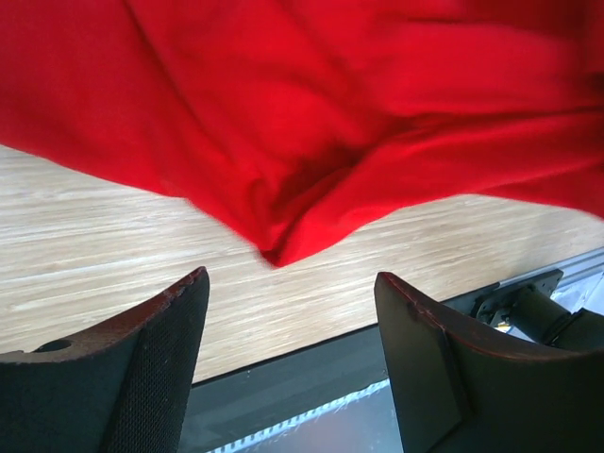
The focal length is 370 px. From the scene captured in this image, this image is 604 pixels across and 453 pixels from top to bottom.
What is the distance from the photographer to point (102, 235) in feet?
0.700

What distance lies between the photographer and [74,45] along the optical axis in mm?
159

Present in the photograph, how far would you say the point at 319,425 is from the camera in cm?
45.7

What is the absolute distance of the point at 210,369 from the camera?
31.8cm

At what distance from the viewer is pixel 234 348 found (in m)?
0.318

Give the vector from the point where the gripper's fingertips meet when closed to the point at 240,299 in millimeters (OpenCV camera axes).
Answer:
(-46, 38, 142)

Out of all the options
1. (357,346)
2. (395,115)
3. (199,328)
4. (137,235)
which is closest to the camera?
(199,328)

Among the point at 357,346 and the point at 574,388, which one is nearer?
the point at 574,388

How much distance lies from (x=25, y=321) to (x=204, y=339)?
0.120 metres

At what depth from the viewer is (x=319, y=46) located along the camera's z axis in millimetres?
208

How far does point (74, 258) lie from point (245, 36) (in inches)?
6.15

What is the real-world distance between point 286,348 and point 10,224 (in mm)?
243

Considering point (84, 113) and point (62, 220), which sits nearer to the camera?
point (84, 113)

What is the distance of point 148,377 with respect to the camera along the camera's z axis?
8.6 centimetres

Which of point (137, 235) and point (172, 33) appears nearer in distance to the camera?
point (172, 33)

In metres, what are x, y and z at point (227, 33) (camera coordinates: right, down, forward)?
(-0.037, -0.096, 0.181)

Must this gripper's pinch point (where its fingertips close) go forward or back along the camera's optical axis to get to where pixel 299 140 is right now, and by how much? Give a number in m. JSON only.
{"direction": "forward", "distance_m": 0.085}

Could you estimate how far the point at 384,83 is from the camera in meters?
0.233

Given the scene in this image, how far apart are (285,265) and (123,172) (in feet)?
0.426

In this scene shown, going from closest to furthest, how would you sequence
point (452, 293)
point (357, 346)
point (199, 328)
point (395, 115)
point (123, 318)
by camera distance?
point (123, 318), point (199, 328), point (395, 115), point (357, 346), point (452, 293)

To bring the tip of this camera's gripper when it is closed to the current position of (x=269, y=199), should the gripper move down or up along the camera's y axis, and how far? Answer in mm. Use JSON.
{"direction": "up", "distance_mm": 37}

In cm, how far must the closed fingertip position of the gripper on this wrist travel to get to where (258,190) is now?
10.1

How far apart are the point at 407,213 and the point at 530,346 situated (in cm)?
27.1

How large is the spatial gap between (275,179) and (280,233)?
38 millimetres

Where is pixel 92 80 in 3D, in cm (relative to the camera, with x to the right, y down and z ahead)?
(-9.7, -6.8, 16.9)

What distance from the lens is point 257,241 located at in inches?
9.94

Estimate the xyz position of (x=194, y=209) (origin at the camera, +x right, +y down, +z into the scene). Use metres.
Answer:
(-0.068, -0.012, 0.233)
